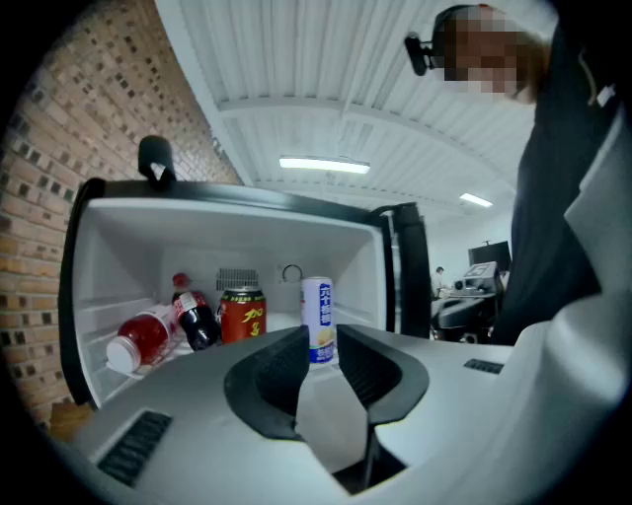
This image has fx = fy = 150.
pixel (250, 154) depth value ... 2.062 m
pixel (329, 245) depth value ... 0.260 m
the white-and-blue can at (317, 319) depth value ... 0.231 m
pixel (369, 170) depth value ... 2.457 m
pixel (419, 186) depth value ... 2.746 m
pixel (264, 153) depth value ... 2.075 m
